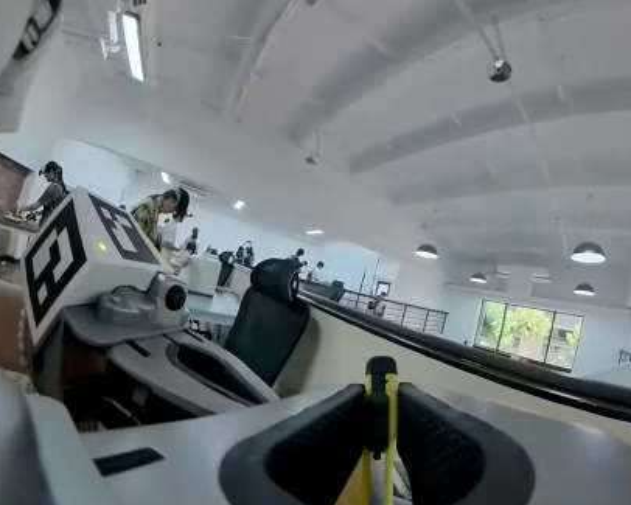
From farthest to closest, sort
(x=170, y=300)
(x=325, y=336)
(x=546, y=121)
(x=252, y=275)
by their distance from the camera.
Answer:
(x=546, y=121) > (x=252, y=275) > (x=325, y=336) > (x=170, y=300)

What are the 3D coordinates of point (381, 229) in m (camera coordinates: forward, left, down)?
(5.657, -1.609, -0.596)

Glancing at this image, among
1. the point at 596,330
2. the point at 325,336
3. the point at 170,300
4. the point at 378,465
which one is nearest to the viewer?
the point at 378,465

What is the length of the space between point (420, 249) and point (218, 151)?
14.560 feet

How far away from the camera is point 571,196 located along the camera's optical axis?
7.806ft

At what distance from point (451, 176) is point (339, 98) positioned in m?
2.33

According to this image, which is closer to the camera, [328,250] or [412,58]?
[412,58]

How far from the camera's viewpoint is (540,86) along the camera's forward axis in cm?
152.3

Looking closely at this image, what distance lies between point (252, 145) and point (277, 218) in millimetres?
1516

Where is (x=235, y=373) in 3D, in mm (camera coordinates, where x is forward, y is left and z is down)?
(151, 57, 79)

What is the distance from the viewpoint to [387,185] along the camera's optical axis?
487.4cm

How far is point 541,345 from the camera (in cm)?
354.5

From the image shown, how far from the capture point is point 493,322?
172.25 inches

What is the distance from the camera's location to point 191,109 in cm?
390.4

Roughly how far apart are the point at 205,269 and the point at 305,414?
1916mm

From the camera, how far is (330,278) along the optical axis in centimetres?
546.7

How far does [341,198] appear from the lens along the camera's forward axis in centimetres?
527.6

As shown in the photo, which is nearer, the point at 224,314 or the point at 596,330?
the point at 224,314

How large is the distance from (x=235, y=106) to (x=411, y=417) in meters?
4.56

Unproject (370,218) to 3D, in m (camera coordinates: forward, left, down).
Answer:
(5.575, -1.306, -0.845)

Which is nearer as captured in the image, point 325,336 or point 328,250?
point 325,336

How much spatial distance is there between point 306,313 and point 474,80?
3062 millimetres

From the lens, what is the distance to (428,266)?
5348mm
